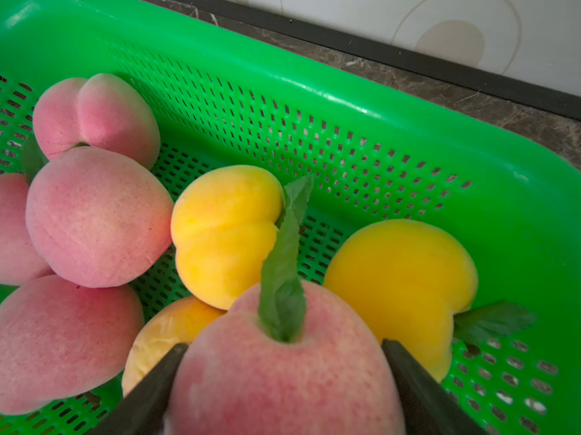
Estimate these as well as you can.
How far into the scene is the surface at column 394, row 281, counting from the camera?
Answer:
115 millimetres.
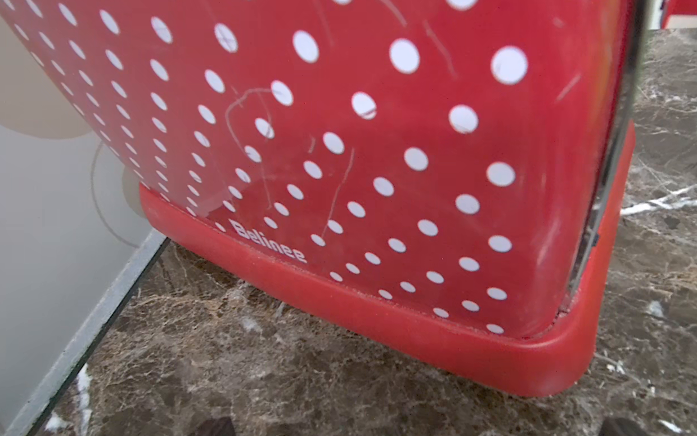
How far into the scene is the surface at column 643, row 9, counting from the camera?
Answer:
59 millimetres.
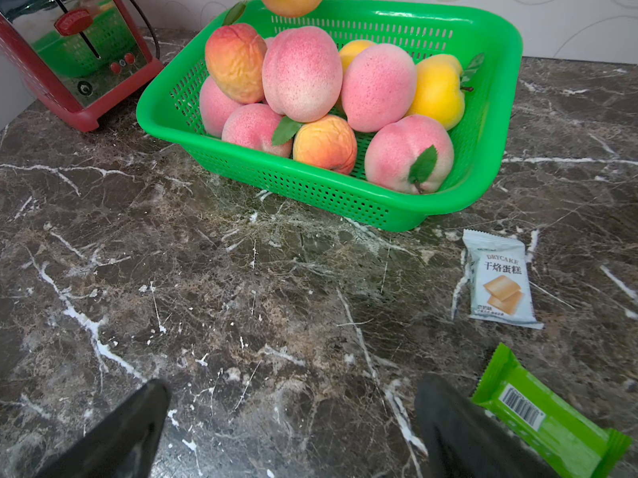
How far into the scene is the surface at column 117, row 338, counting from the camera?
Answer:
268 millimetres.
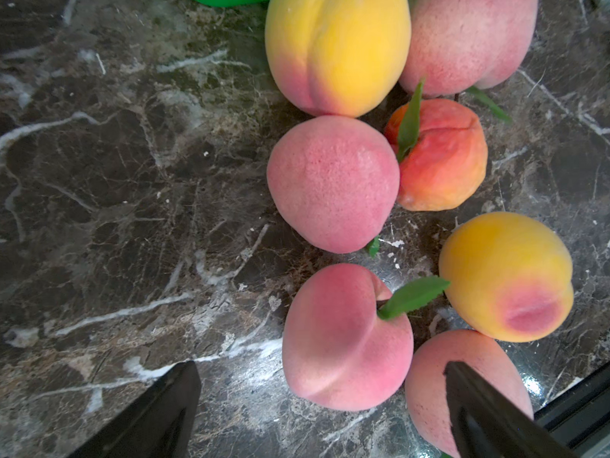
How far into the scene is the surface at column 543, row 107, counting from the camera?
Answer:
229 millimetres.
